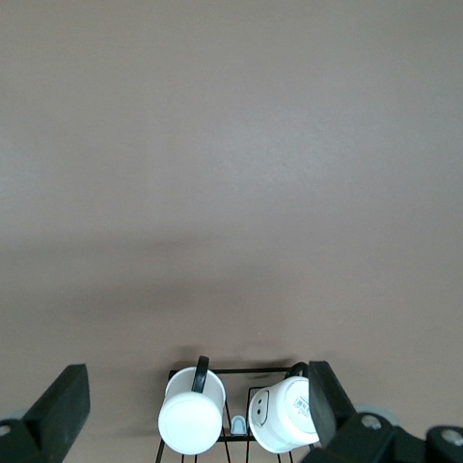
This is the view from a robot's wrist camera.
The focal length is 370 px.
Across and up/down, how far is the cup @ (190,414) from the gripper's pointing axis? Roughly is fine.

left by 3cm, then down by 22cm

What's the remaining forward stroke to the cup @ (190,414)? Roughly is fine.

32cm

